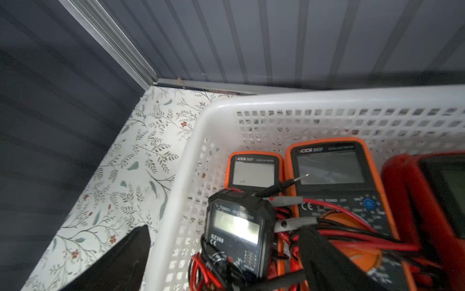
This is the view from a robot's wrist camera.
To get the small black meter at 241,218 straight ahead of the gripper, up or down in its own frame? Shift down.
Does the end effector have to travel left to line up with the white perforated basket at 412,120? no
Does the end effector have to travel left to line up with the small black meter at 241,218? no
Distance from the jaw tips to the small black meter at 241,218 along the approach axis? The small black meter at 241,218 is 1.6 inches ahead.
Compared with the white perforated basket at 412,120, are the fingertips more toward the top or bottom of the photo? The fingertips are closer to the bottom edge than the white perforated basket at 412,120.
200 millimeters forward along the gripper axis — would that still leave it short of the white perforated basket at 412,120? no
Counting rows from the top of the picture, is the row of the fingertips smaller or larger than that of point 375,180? The row number is larger for the fingertips.
